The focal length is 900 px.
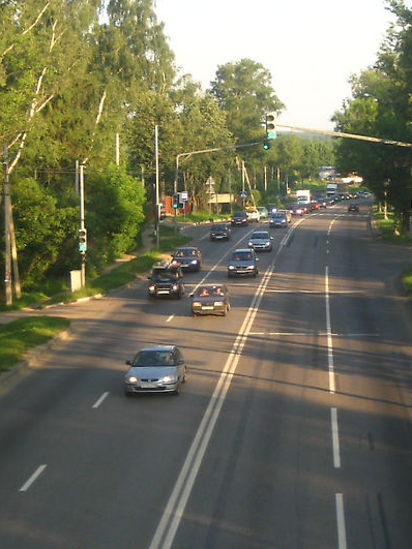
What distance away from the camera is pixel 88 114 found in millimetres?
58890

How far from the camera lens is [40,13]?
38310 mm

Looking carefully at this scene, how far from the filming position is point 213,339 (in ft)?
111

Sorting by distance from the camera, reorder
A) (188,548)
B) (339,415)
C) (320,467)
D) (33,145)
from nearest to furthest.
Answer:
(188,548) → (320,467) → (339,415) → (33,145)

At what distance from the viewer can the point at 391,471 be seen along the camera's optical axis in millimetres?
17424

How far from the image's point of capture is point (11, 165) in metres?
44.1

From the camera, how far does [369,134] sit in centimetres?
6976

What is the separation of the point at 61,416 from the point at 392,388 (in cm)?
918

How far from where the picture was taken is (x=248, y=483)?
54.9ft

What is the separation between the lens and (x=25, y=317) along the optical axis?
40236mm

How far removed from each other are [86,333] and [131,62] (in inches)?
1153

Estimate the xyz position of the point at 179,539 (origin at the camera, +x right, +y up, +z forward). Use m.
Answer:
(-0.39, -3.99, 13.89)

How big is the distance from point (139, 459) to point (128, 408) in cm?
501

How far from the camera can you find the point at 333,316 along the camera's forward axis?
39.2m

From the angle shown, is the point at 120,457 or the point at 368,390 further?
the point at 368,390

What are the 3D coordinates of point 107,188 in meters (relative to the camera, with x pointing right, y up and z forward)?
(-6.71, 5.83, 61.03)

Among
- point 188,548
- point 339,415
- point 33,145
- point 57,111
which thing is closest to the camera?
point 188,548

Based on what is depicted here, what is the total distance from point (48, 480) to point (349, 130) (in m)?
64.8

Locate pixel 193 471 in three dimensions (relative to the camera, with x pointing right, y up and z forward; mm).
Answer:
(-242, -3755, 17454)

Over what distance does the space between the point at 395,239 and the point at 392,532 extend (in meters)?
64.5

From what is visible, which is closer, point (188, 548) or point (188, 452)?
point (188, 548)

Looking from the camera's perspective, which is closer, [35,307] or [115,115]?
[35,307]

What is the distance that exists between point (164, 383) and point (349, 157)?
52999mm
